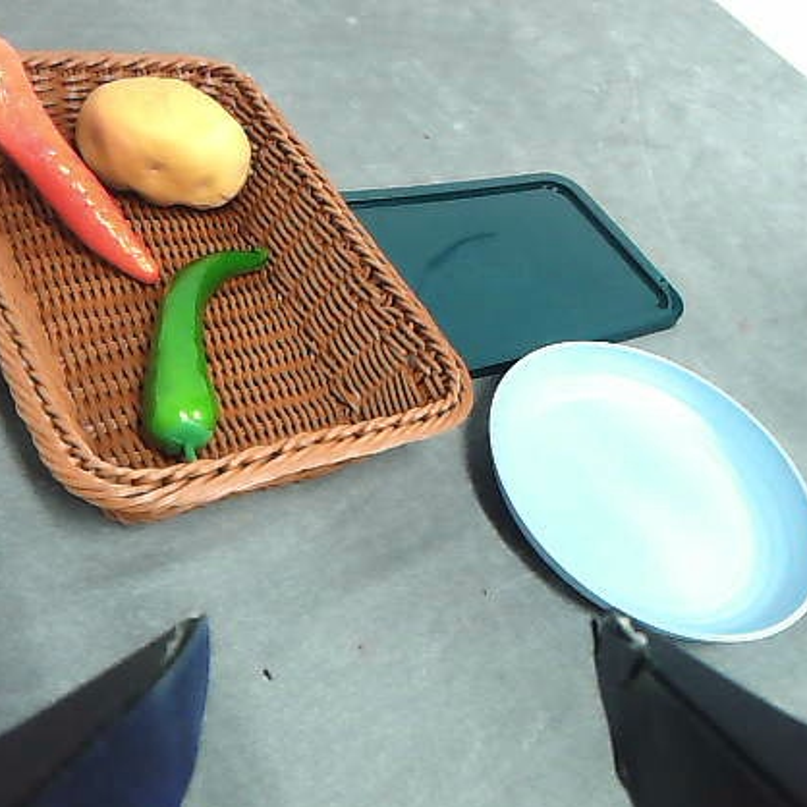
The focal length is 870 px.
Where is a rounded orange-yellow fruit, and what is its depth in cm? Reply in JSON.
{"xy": [163, 141], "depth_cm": 45.5}
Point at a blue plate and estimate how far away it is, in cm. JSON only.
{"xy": [657, 485], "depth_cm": 50.2}
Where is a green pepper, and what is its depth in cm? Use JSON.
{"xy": [182, 356], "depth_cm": 39.3}
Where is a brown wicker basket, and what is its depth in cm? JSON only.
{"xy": [238, 358], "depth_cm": 44.4}
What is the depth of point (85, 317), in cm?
43.3
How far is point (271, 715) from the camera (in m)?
0.349
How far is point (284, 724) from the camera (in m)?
0.349
